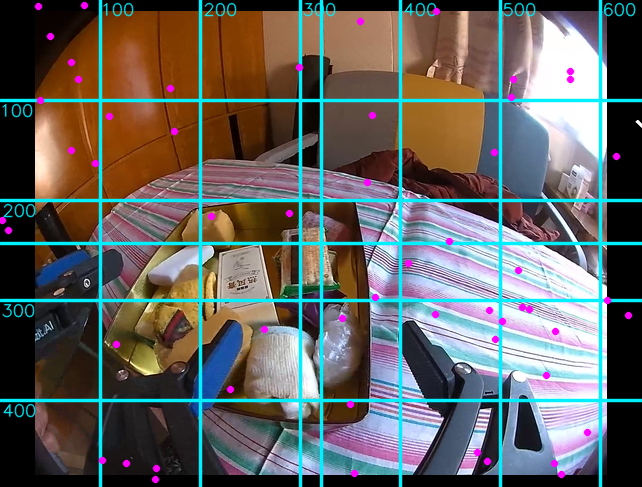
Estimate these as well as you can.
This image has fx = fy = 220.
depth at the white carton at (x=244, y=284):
19.7 centimetres
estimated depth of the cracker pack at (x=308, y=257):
22.3 centimetres
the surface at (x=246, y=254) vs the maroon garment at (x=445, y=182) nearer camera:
the surface at (x=246, y=254)
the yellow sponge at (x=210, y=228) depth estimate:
29.2 centimetres
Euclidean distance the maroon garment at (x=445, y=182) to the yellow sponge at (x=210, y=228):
56.5 centimetres
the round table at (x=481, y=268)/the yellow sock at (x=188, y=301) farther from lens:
the round table
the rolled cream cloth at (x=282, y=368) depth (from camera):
14.2 centimetres
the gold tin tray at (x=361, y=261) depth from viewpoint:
23.0 centimetres
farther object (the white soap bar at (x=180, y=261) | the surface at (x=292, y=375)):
the white soap bar at (x=180, y=261)
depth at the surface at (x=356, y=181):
47.9 centimetres
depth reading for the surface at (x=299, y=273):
20.6 centimetres
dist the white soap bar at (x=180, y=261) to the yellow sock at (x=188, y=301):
12.3 centimetres
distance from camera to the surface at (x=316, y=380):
14.7 centimetres
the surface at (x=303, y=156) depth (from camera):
102.7 centimetres
